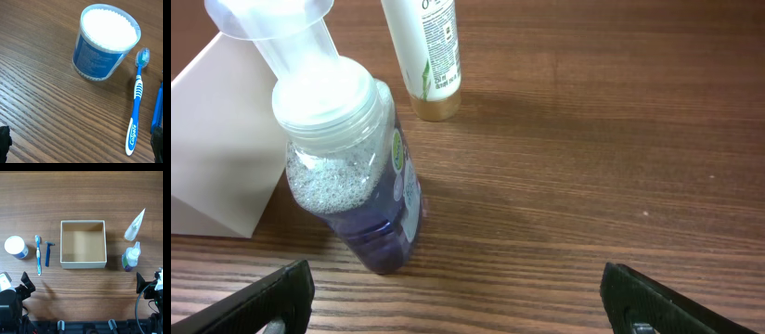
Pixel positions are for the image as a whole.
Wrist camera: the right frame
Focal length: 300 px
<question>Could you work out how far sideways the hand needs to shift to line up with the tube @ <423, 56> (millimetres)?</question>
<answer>Something like 32 millimetres left.</answer>
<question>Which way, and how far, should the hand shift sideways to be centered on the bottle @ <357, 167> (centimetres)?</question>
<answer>My estimate is 4.6 centimetres left.</answer>
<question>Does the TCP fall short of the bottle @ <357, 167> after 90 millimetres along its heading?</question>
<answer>Nope.</answer>
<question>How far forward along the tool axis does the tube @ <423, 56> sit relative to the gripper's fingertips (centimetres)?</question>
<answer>I'd say 16.6 centimetres.</answer>
